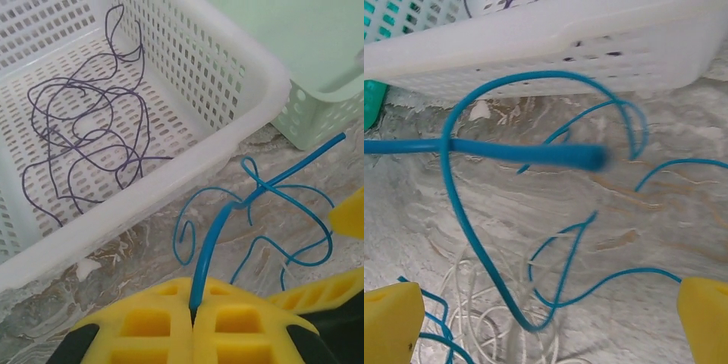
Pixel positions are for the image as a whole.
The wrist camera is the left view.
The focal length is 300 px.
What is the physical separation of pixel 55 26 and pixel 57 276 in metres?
0.30

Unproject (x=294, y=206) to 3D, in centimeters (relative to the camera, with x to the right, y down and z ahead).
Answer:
(9.7, 2.1, 25.3)

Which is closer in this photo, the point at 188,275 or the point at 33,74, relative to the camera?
the point at 188,275

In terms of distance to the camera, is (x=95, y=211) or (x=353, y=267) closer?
(x=95, y=211)

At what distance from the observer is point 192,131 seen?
298 millimetres

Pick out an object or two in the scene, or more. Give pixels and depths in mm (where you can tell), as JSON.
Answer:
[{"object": "dark purple cable", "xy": [86, 129]}, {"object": "blue cable", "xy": [275, 182]}, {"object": "white basket", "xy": [169, 178], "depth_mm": 163}]

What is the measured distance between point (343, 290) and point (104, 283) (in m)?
0.20

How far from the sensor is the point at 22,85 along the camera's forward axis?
14.62 inches

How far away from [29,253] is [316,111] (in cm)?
20.8

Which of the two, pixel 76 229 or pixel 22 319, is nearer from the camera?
pixel 76 229

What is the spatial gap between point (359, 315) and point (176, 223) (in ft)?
0.64

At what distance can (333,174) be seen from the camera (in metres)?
0.26

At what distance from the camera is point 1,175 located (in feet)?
0.99

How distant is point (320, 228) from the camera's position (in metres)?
0.24

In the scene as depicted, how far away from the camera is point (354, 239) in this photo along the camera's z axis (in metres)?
0.23

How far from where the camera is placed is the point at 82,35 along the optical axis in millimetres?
392

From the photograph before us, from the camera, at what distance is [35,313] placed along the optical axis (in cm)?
24.4

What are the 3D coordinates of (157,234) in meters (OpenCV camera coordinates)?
(-0.021, 0.045, 0.261)
